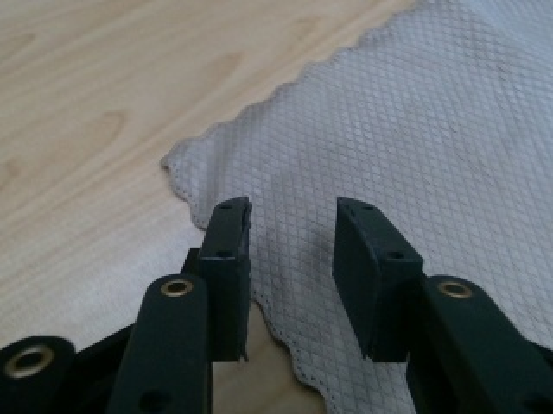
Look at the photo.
The nearer to the camera, of the point at (432, 166) and the point at (63, 35), is the point at (432, 166).
The z-distance from the camera to the point at (144, 161) is 5.1 inches.
The point at (203, 26) lies at roughly 6.1 inches from the camera.
A straight line from the point at (63, 35) to the point at (203, 26) would be 2.4 inches long.
The point at (522, 61) sits 5.6 inches from the camera.
Measured from the camera, the point at (142, 50) is 5.9 inches away.
